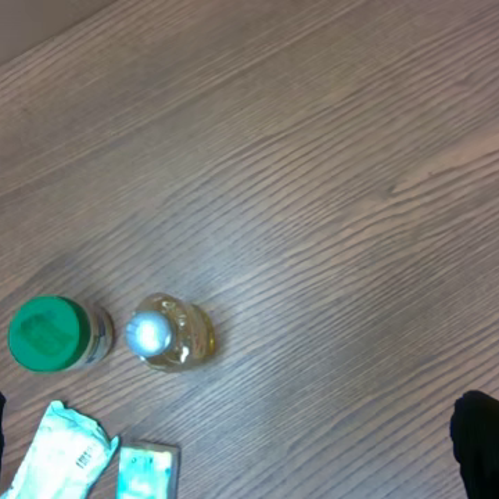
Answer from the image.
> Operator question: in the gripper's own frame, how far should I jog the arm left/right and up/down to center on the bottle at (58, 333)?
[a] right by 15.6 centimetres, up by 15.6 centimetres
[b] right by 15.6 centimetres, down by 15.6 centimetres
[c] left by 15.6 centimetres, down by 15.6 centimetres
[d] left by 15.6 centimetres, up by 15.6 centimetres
c
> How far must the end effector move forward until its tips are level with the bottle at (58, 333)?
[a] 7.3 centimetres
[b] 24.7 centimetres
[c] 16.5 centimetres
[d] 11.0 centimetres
b
